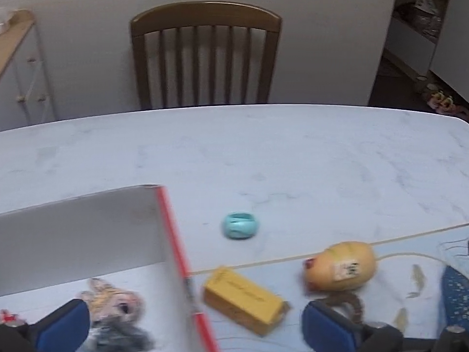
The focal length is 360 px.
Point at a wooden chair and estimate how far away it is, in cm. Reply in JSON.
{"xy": [206, 55], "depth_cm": 108.4}
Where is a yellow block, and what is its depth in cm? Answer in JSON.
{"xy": [245, 300], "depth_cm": 31.8}
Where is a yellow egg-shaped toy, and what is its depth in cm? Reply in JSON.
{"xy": [341, 266], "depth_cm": 32.8}
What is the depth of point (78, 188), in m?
0.452
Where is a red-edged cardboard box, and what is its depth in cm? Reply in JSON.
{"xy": [175, 238], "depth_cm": 26.7}
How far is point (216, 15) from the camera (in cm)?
95.2
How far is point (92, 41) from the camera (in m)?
1.036
